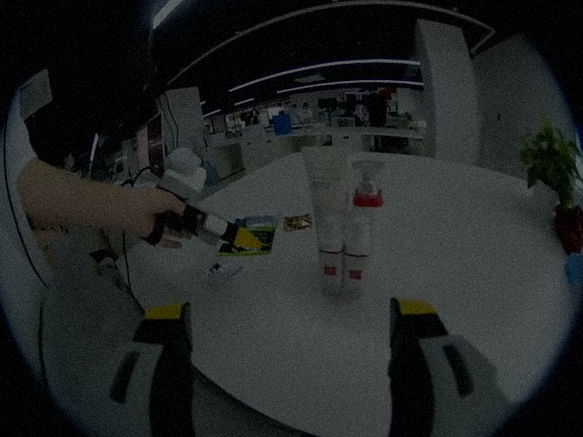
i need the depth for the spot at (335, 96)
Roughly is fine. approximately 4.8 m
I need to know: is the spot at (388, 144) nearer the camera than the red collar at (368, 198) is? no
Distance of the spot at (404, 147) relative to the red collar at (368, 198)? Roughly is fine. approximately 3.0 m
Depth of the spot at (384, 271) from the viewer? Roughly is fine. approximately 0.3 m
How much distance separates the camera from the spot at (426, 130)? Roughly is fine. approximately 2.1 m
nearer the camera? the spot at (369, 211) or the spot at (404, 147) the spot at (369, 211)
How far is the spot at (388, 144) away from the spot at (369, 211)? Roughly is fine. approximately 3.0 m
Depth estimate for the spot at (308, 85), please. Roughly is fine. approximately 4.8 m
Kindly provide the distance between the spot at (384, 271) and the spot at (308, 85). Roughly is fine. approximately 6.1 m
